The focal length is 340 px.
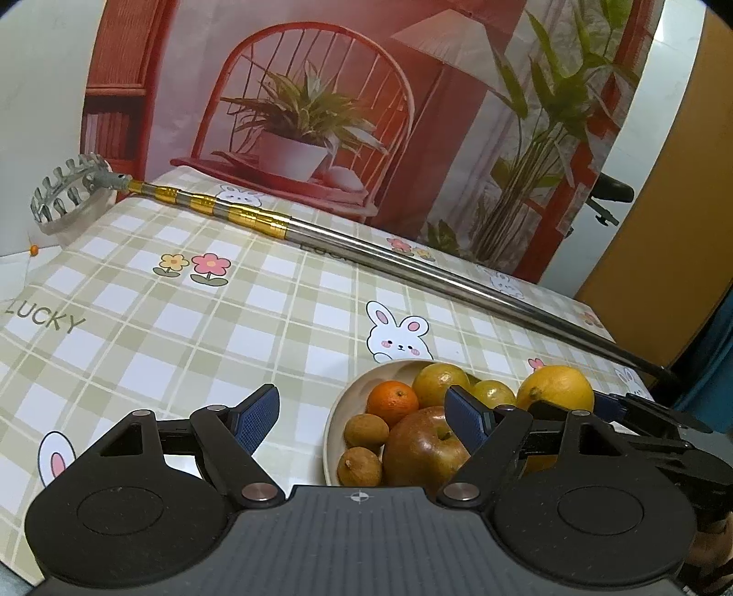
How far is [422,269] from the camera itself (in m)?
0.43

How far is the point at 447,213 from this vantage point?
0.75 metres

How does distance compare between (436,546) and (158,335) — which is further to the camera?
(158,335)

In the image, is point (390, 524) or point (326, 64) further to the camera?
point (326, 64)

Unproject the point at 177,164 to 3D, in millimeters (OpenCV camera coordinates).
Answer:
(-393, -310, 615)

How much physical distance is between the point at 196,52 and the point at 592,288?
101.7 cm

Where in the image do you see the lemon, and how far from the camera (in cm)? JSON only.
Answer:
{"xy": [557, 390], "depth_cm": 18.1}

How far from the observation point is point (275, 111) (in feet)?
1.90

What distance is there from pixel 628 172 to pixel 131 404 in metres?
1.58

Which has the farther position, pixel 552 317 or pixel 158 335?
pixel 552 317

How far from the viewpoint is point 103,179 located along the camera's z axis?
0.36 metres

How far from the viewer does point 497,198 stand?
72.8cm

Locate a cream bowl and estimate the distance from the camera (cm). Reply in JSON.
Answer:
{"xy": [335, 413], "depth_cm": 21.5}

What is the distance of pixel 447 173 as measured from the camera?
2.271 feet

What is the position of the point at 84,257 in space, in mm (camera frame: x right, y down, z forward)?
(-279, -52, 261)

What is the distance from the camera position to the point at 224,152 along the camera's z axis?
0.62 metres

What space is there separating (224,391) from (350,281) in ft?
0.69

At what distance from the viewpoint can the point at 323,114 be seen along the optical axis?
59.3 cm

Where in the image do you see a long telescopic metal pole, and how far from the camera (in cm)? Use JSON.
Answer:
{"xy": [367, 248], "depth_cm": 42.4}

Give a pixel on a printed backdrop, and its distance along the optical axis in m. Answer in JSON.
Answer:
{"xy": [344, 92], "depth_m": 0.567}

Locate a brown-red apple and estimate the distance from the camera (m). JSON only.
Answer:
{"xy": [424, 447], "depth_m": 0.187}

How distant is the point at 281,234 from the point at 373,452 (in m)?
0.29
